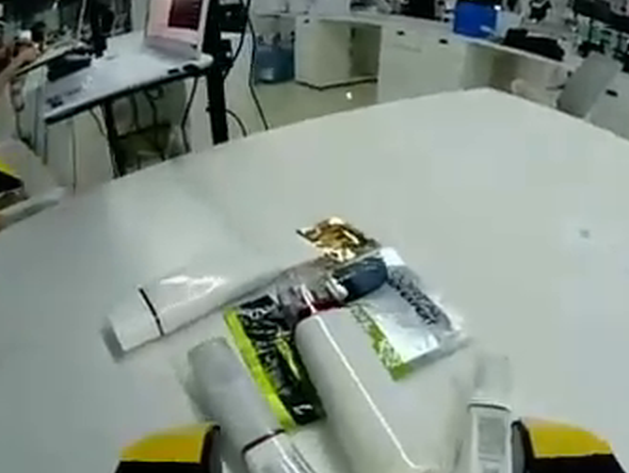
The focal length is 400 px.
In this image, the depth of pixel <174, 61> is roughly fifty-six centimetres.
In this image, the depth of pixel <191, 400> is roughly twenty-four centimetres.
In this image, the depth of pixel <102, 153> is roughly one hundred sixty-five centimetres.
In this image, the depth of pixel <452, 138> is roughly sixty-three centimetres.
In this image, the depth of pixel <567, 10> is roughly three hundred ninety-two centimetres.
